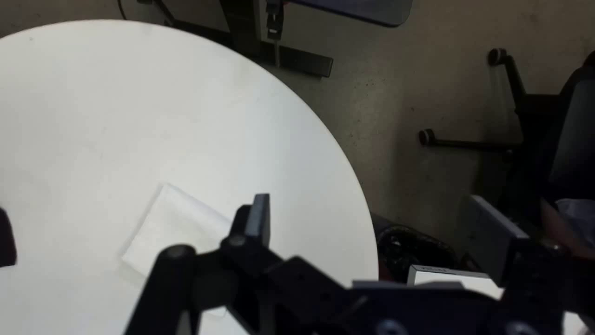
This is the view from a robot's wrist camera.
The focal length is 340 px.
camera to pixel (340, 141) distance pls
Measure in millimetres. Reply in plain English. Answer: From the viewpoint of this photo, pixel (340, 141) is 1314 mm away.
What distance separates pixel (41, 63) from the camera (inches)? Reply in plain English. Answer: In camera coordinates, pixel (41, 63) has a depth of 21.9 in.
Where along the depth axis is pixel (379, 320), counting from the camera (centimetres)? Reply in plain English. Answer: Pixel (379, 320) is at a depth of 7.5 cm.
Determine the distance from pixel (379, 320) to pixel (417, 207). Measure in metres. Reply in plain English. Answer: The distance separating pixel (379, 320) and pixel (417, 207) is roughly 1.357 m.
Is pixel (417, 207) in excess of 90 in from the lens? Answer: no
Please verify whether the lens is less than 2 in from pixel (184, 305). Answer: no
